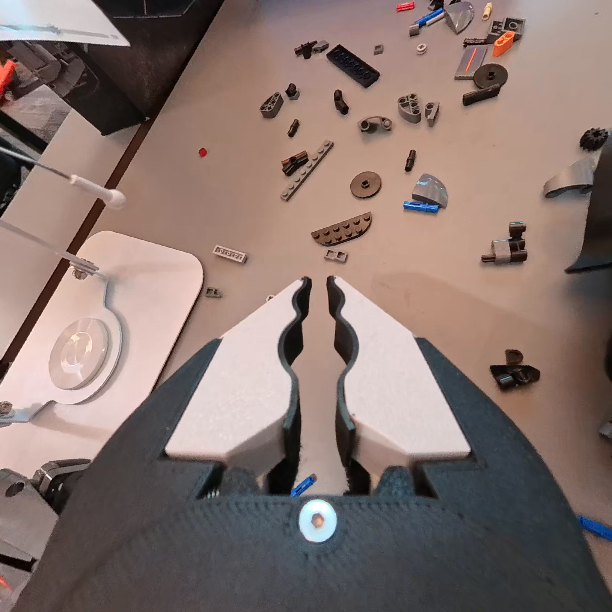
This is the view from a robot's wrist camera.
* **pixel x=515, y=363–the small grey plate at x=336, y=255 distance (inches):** 5
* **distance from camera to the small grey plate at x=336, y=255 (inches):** 9
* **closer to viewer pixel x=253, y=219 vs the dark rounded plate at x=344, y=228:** dark rounded plate at x=344, y=228
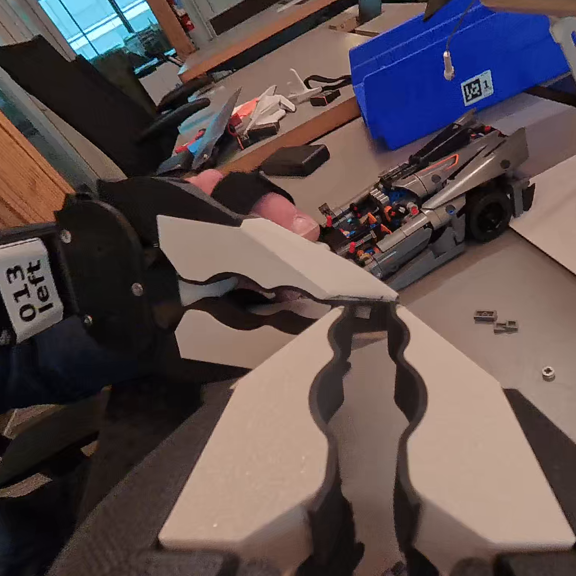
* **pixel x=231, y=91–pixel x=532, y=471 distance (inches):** 60
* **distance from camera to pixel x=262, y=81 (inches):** 53
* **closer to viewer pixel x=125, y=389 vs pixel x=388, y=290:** pixel x=388, y=290
